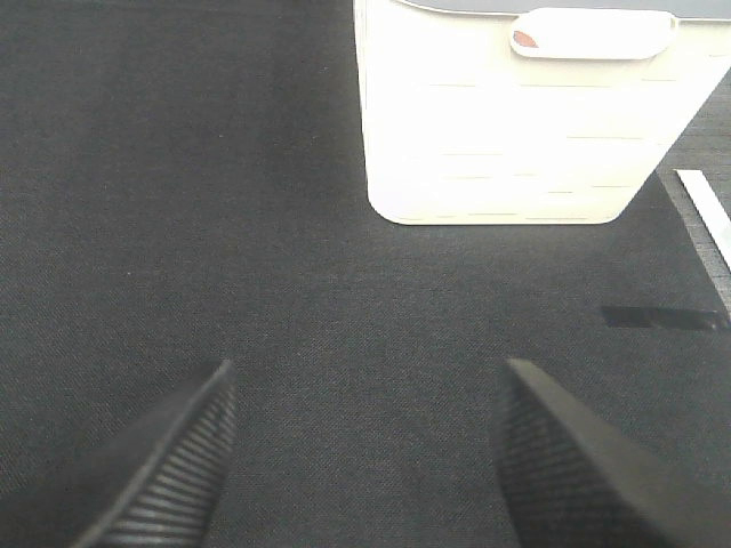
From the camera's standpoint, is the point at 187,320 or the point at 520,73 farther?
the point at 187,320

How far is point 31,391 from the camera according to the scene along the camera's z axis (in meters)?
0.36

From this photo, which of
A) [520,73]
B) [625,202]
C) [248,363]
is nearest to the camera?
[520,73]

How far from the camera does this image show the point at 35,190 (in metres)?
0.47

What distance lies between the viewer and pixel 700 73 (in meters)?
0.34

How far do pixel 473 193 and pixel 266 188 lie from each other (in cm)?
17.1

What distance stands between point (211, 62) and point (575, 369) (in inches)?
17.56

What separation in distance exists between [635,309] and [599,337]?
0.132 ft

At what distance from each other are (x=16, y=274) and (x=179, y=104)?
0.21 metres

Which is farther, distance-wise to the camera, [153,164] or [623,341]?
[153,164]

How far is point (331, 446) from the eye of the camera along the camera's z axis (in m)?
0.35

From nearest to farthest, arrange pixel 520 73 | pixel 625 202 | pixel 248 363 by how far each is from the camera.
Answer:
1. pixel 520 73
2. pixel 248 363
3. pixel 625 202

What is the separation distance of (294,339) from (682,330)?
27.5 cm

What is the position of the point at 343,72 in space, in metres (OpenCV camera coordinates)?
(-0.023, -0.184, 0.579)

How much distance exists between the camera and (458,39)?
0.31 metres

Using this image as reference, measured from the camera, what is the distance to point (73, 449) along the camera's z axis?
341 millimetres

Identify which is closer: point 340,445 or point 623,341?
point 340,445

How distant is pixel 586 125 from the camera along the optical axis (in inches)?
14.51

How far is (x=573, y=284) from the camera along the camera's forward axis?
430 mm

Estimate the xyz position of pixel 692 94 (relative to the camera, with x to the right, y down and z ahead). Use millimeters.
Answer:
(198, -97, 350)

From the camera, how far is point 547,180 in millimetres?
414

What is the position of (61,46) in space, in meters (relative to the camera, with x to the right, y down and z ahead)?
(-0.308, -0.211, 0.584)

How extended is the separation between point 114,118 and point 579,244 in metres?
0.42
